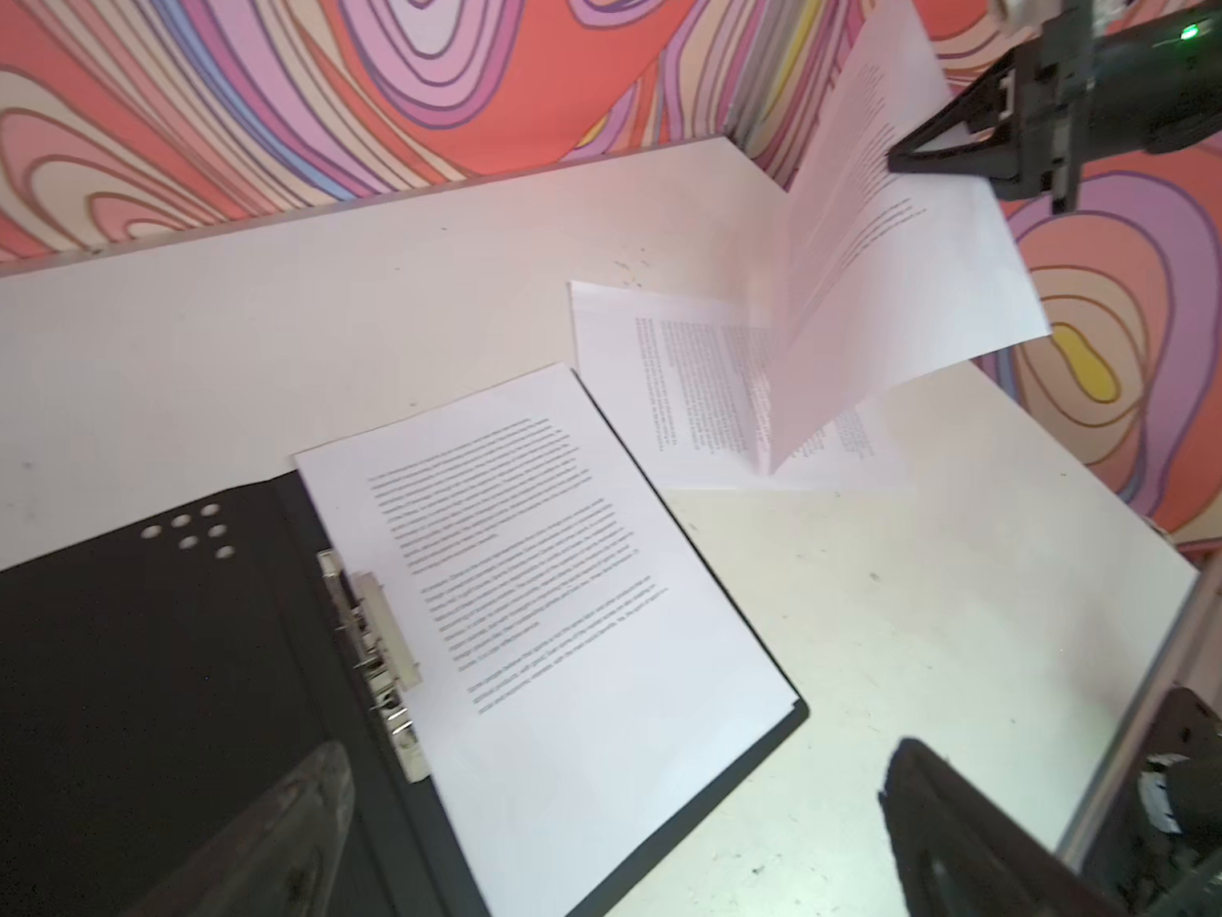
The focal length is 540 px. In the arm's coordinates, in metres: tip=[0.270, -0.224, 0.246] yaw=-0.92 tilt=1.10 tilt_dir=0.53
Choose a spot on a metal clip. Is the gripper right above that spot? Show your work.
Metal clip: at (377, 659)
Where the gripper would land: (510, 849)
Offset right in the image: about -0.084 m
Offset up in the image: about 0.086 m
Image right, in the arm's axes = (cos(yaw), sin(yaw)) = (cos(-0.92), sin(-0.92)) = (0.606, -0.796)
Image up, in the arm's axes = (-sin(yaw), cos(yaw)) = (0.796, 0.606)
Move = offset right * image right + offset up * image up = -0.084 * (0.606, -0.796) + 0.086 * (0.796, 0.606) = (0.018, 0.119) m
Target = tip + move = (0.270, -0.224) + (0.018, 0.119) = (0.288, -0.105) m
Length of the move = sqrt(0.018^2 + 0.119^2) = 0.120 m
Lined up (within 0.02 m)? 0.120 >= 0.02, so no
